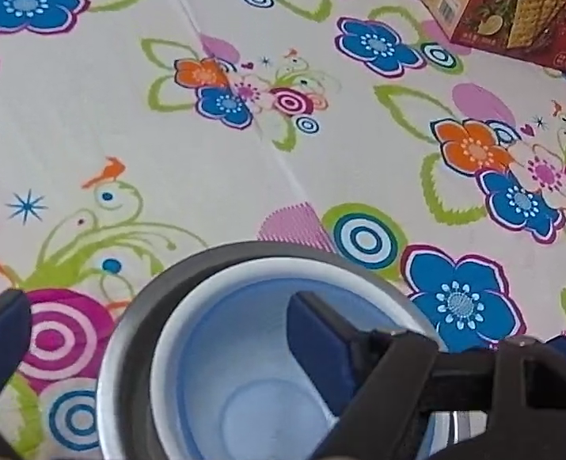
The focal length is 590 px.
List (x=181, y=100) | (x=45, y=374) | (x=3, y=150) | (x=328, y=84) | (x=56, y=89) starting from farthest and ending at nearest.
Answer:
(x=328, y=84)
(x=181, y=100)
(x=56, y=89)
(x=3, y=150)
(x=45, y=374)

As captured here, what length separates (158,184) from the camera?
1.019 ft

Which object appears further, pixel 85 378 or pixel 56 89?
pixel 56 89

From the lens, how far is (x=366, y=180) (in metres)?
0.368

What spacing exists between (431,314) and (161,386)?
17.4cm

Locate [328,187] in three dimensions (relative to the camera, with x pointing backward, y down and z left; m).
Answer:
(-0.352, -0.025, -0.027)

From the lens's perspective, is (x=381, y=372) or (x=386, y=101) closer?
(x=381, y=372)

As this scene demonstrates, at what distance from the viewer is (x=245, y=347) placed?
246 mm

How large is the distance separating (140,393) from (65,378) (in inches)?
2.20

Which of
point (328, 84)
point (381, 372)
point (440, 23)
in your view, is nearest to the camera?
point (381, 372)

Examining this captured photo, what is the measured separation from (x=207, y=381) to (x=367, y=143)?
215 mm

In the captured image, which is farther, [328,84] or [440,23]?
[440,23]

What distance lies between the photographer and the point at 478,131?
445mm

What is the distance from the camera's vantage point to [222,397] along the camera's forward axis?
0.242 metres

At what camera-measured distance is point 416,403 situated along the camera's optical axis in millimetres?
85

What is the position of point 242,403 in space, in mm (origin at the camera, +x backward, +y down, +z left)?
(-248, 75, 15)

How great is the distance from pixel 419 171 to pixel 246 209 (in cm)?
13.4

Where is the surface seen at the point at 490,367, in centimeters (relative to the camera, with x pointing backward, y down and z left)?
(-10.0, 2.5, -3.8)

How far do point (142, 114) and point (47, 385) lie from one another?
0.178m

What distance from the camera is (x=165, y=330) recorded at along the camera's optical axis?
8.11 inches

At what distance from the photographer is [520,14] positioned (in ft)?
1.675

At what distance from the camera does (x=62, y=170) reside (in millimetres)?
295

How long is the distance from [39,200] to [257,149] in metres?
0.134
